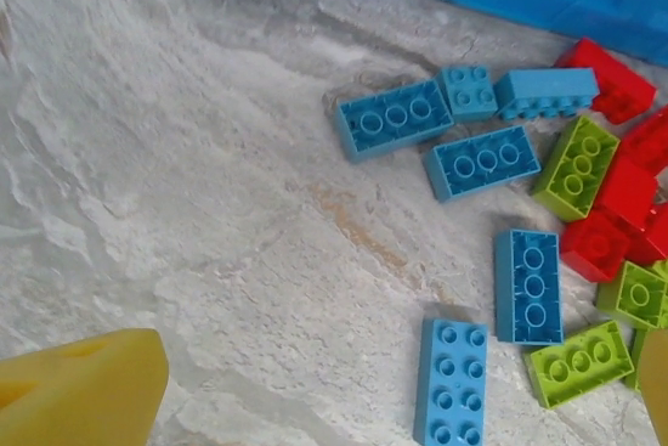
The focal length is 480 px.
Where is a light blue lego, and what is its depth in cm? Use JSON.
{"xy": [479, 163], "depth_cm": 28.4}
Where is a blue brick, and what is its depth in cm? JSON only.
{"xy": [452, 363], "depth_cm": 24.9}
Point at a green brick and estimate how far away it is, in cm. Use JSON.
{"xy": [592, 359], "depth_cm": 28.3}
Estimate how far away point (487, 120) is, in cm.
32.0
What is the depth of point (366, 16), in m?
0.317
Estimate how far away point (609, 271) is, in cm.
28.8
